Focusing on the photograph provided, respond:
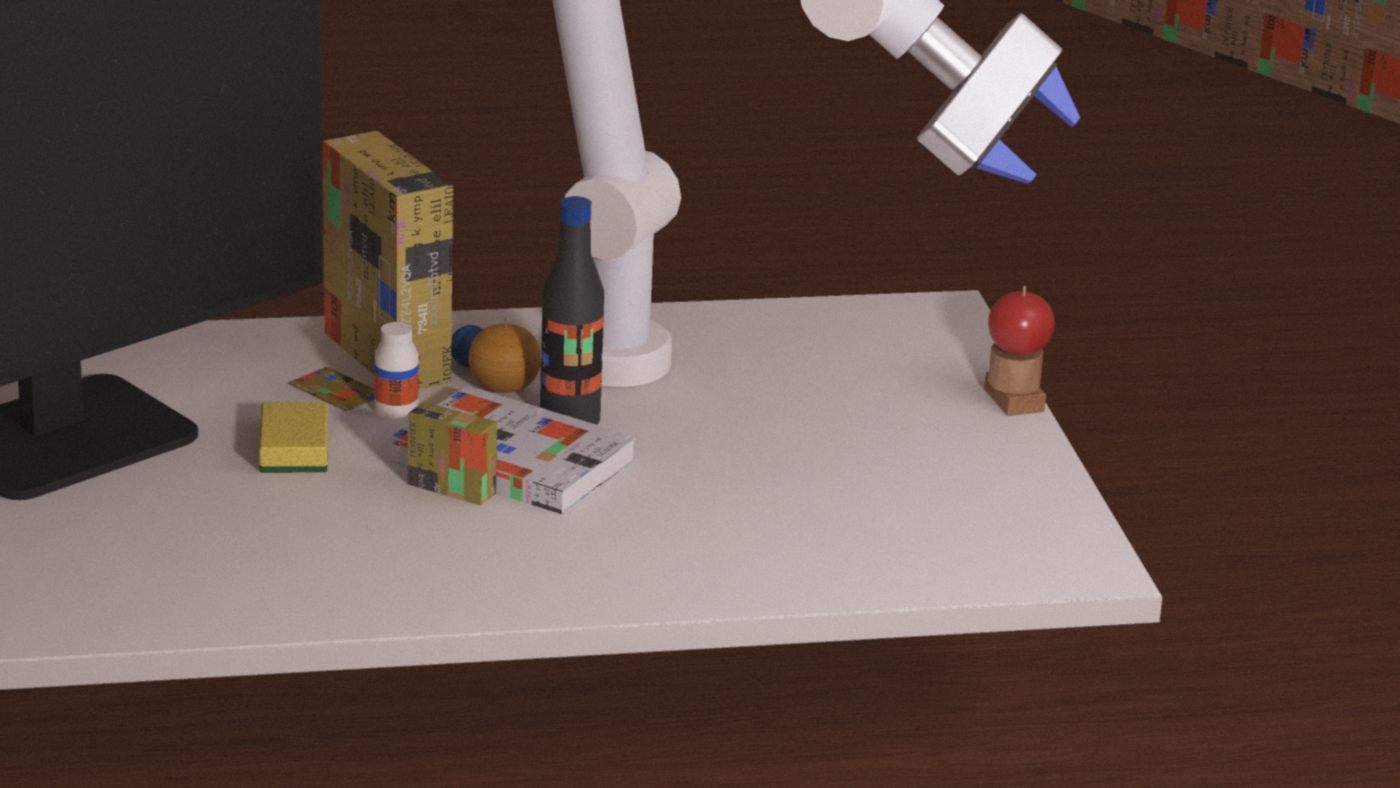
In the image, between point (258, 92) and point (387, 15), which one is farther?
point (387, 15)

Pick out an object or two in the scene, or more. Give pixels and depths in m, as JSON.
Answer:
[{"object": "book", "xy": [539, 450], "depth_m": 3.213}, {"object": "card", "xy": [335, 388], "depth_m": 3.365}]

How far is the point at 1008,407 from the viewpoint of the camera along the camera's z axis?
11.053ft

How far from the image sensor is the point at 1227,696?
13.982 feet

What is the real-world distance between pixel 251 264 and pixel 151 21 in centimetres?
29.7

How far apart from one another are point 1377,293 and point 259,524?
2.73 m

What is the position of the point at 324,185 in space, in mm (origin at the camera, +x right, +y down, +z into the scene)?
(-377, -210, 3401)

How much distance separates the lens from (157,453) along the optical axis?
10.566 feet

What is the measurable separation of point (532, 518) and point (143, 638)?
405 millimetres

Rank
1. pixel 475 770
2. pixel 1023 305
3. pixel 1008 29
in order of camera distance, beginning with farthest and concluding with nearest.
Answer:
pixel 475 770
pixel 1023 305
pixel 1008 29

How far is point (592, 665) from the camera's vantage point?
4264 mm

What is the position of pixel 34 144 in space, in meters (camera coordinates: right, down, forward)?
(-0.608, -0.228, 3.092)

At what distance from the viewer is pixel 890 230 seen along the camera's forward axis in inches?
217.48

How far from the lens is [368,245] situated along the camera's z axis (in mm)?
3342

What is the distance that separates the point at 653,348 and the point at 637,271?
0.09 meters

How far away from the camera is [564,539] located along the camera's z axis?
311.1 centimetres

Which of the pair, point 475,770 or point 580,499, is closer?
point 580,499

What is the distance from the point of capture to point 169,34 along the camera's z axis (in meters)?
3.15
